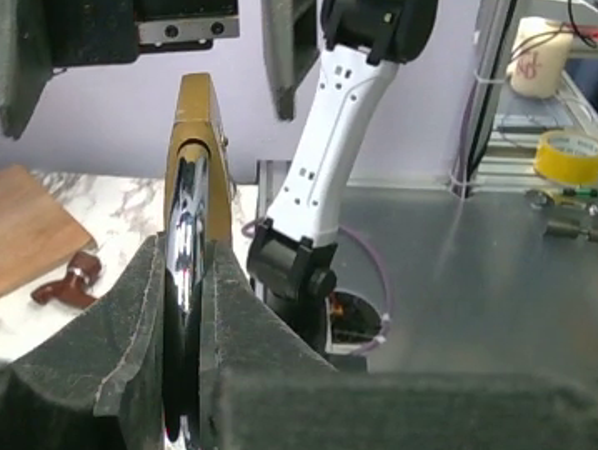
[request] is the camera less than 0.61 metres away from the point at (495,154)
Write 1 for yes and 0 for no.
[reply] 0
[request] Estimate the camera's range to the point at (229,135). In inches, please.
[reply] approximately 38.0 inches
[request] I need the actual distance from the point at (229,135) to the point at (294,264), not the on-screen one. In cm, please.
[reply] approximately 36.4 centimetres
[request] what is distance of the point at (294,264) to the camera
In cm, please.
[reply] approximately 66.0 centimetres
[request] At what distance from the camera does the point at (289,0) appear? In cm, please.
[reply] approximately 21.8 centimetres
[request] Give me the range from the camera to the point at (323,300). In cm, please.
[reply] approximately 69.8 centimetres
